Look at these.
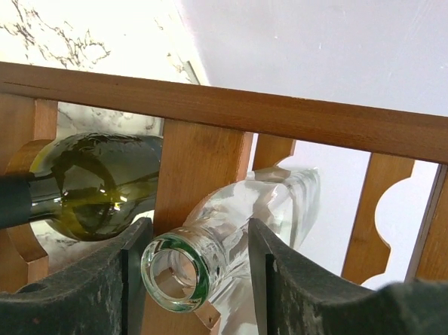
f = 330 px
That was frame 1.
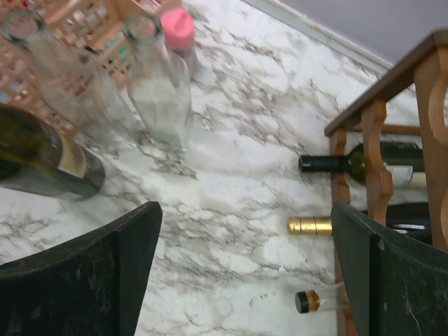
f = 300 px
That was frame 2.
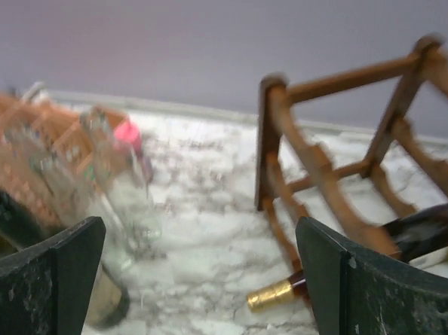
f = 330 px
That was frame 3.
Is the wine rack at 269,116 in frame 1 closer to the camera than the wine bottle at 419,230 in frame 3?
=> yep
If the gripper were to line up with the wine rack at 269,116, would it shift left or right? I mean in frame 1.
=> right
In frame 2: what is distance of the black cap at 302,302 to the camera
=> 401 millimetres
